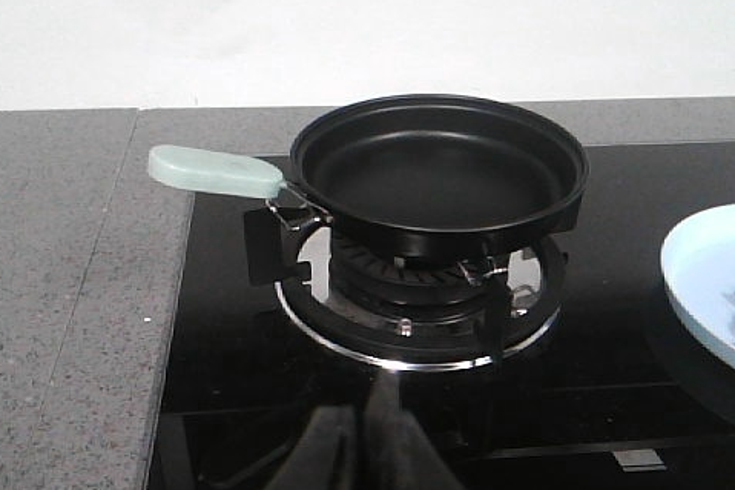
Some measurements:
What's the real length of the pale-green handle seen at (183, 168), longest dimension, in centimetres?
6.4 centimetres
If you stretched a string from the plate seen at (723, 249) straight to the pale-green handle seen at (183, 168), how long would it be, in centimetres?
34.6 centimetres
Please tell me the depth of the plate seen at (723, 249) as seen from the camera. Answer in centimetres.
48.8 centimetres
